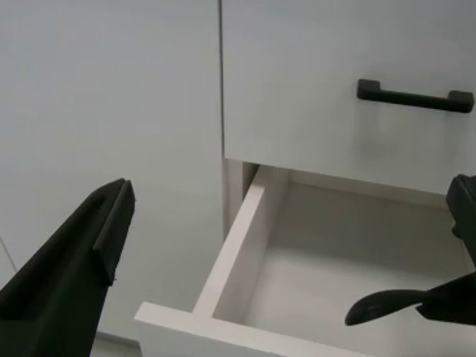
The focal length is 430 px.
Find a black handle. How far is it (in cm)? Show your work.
Location: (459, 103)
Opposite edges: (358, 89), (474, 103)
Apparent size = sqrt((474 - 358)^2 + (103 - 89)^2) = 117 px
Real size: about 10.1 cm
Depth = focal length * real size / apparent size = 430 * 10.1 / 117 = 37.1 cm
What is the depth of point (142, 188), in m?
0.535
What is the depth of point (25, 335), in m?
0.077
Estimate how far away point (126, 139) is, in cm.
49.6
